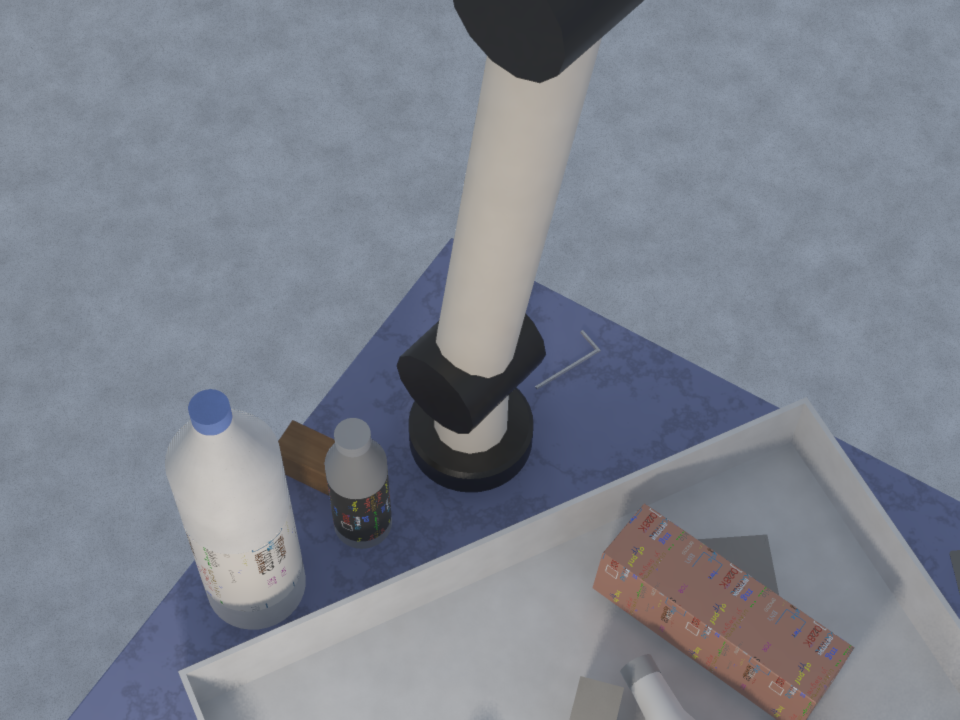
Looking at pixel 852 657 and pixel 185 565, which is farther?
pixel 185 565

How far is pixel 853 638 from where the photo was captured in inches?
54.72

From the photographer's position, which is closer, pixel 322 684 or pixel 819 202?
pixel 322 684

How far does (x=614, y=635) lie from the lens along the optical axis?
54.69 inches

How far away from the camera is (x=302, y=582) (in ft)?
4.579

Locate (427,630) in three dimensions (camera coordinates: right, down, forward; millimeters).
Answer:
(-46, 236, 1390)

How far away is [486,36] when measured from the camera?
0.938 metres

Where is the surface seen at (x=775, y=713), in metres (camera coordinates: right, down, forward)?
(0.248, 0.297, 1.337)

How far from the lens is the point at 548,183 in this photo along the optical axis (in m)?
1.080

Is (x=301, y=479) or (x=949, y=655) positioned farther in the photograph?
(x=301, y=479)

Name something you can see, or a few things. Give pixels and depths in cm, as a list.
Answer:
- bottle (236, 512): 120.2 cm

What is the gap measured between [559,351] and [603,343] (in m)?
0.044

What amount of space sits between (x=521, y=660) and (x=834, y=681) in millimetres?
270

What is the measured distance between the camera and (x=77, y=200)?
2.495m

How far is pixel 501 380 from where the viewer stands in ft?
4.404

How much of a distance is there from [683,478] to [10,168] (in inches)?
58.53

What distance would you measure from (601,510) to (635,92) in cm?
134.6

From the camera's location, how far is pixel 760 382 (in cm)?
233.0
